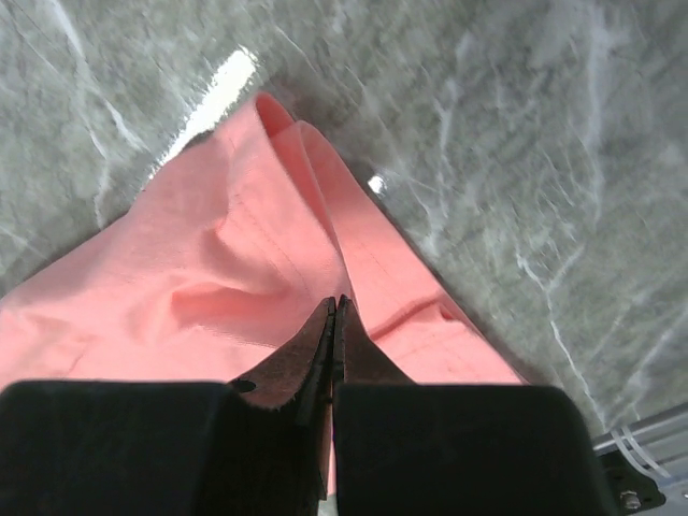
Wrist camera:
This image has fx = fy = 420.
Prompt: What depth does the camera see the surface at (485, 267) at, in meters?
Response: 0.202m.

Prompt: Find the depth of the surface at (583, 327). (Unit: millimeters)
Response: 220mm.

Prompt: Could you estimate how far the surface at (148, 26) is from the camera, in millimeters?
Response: 151mm.

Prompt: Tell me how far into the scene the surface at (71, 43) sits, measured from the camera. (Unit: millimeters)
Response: 156mm.

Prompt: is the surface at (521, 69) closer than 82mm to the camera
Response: No.

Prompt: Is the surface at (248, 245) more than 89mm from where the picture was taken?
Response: Yes.

